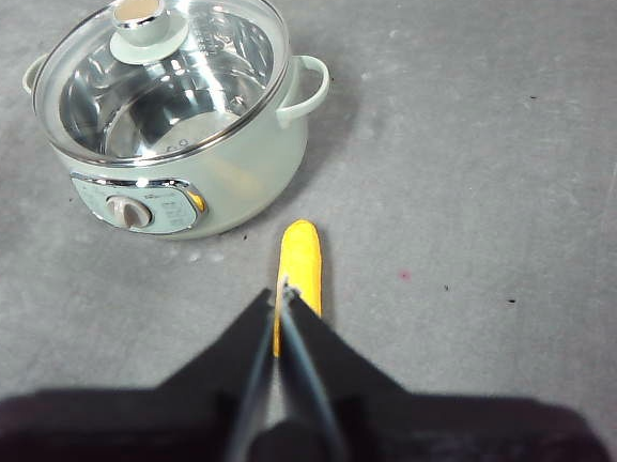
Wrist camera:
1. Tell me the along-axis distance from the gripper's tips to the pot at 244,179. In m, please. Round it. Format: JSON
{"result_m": 0.28}
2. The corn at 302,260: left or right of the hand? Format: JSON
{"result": "right"}
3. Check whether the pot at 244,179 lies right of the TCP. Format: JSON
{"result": false}
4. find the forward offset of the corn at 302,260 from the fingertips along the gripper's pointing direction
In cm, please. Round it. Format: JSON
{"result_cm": 26}
